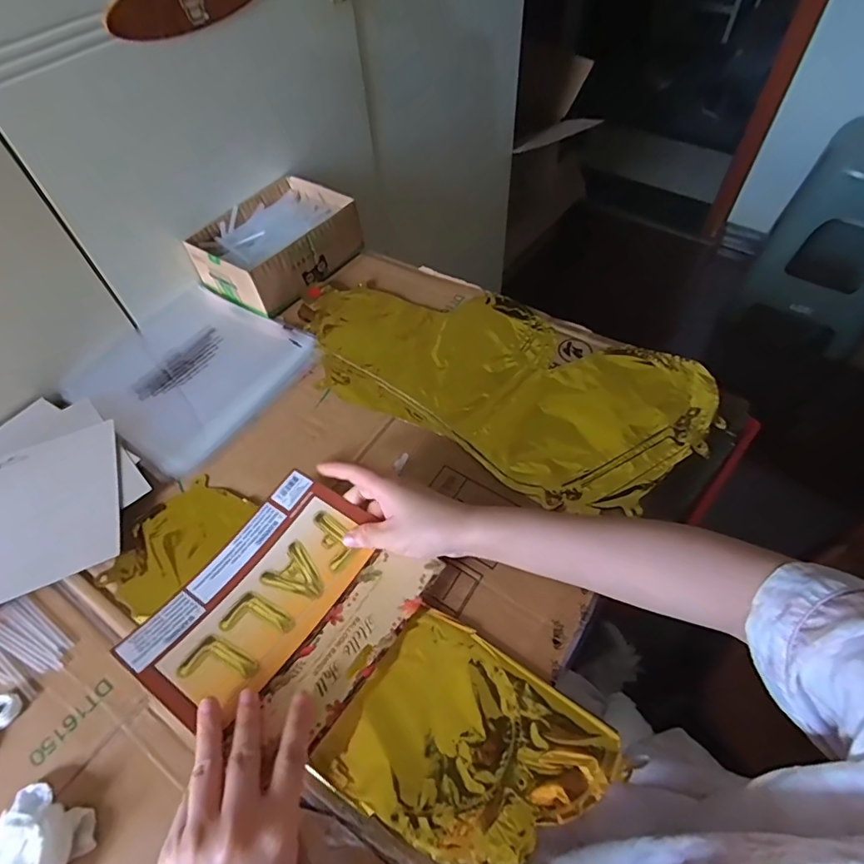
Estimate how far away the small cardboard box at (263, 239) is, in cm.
64.7
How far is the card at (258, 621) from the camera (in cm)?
38.6
